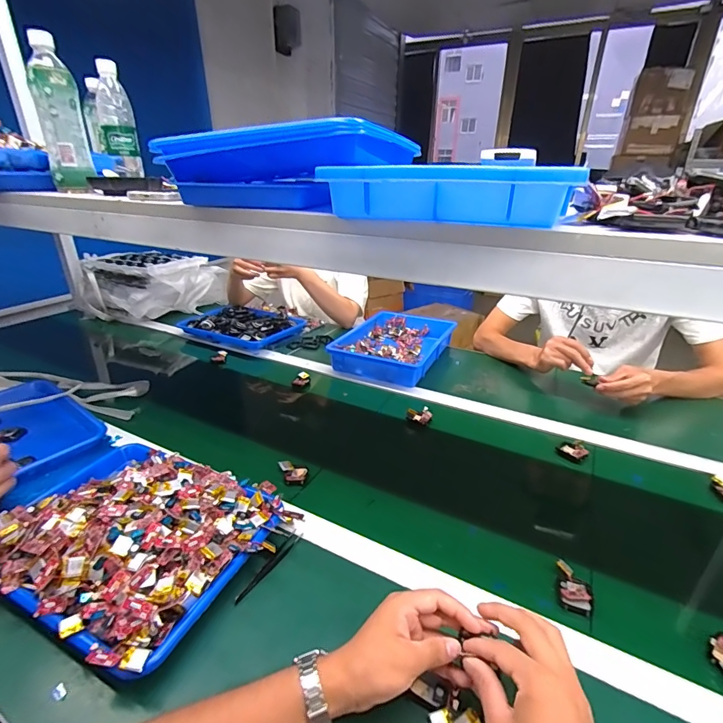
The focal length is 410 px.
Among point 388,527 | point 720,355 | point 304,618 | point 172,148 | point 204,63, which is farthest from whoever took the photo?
point 204,63

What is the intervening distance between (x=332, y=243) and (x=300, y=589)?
0.414 m

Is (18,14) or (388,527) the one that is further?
(18,14)

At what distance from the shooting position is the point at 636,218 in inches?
11.93

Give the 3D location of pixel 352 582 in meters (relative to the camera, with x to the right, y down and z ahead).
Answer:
(-0.011, 0.281, 0.519)

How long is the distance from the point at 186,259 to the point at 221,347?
0.407 meters

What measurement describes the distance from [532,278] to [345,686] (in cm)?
37.7

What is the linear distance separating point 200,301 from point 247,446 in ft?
2.072

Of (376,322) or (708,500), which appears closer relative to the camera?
(708,500)

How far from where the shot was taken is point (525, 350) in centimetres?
100.3

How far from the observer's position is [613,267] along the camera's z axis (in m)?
0.306

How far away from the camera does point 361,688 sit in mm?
340

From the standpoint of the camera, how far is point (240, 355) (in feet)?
3.619

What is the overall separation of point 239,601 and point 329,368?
595mm

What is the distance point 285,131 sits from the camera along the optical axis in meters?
0.378

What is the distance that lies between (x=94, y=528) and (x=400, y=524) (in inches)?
15.41

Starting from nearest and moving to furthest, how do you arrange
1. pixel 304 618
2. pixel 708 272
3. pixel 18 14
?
pixel 708 272, pixel 304 618, pixel 18 14

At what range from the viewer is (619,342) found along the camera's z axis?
1036 millimetres

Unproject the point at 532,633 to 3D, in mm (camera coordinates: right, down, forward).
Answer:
(143, 228, 340)

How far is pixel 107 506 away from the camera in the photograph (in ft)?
1.653

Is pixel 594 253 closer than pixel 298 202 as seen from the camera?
Yes

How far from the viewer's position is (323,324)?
127.0cm

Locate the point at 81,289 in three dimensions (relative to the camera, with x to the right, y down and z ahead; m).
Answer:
(-0.891, -0.230, 1.292)
